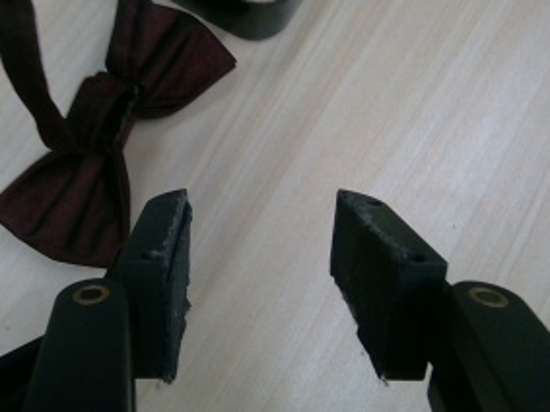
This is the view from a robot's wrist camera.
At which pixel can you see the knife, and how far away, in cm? I don't see any knife in this image.
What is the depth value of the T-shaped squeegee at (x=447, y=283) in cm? I can't find the T-shaped squeegee in this picture.
